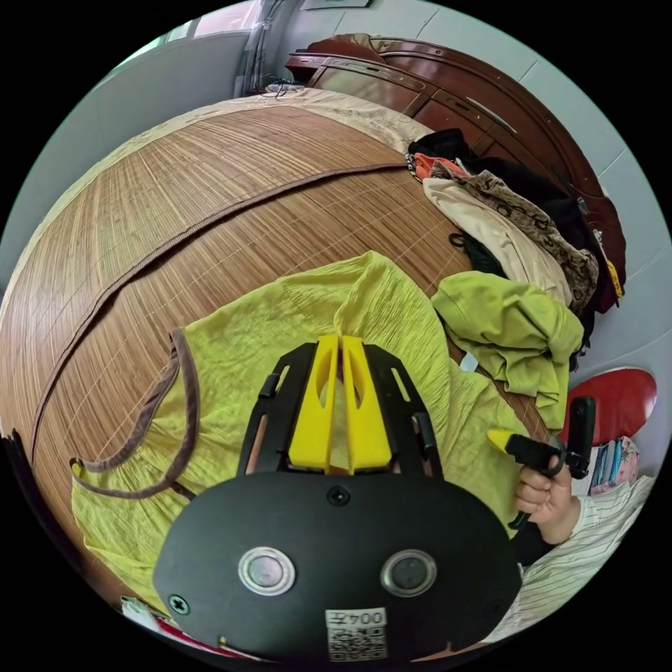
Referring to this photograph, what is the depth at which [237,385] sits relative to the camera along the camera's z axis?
0.199 meters

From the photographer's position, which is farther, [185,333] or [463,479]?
[463,479]

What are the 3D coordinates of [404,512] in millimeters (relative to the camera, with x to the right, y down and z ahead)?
(19, 47, 41)

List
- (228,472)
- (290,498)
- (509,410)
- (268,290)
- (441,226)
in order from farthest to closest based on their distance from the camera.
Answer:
(441,226)
(509,410)
(268,290)
(228,472)
(290,498)

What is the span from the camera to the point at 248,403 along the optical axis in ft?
0.634

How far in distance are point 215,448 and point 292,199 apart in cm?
41.3

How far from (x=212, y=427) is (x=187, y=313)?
0.489 ft

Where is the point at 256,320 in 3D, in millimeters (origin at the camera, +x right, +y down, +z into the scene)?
(-100, -28, 231)

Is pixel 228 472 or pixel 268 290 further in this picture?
pixel 268 290

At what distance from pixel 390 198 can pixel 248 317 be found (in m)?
0.435

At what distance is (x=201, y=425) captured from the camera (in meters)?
0.169

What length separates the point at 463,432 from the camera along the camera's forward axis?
26.5 cm

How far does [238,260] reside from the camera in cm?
25.2

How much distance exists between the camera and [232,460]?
17.0 centimetres

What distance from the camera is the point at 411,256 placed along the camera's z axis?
0.350m

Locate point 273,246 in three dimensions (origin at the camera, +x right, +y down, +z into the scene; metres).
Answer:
(-0.099, -0.148, 0.273)

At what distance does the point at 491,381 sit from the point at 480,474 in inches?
6.95

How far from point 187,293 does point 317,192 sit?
0.310 meters

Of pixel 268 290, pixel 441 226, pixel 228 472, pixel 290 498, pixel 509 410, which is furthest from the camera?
pixel 441 226

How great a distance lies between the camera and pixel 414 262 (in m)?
0.347

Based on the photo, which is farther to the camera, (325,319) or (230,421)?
(325,319)

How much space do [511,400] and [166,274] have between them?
68.3cm

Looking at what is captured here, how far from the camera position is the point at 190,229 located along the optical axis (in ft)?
0.771
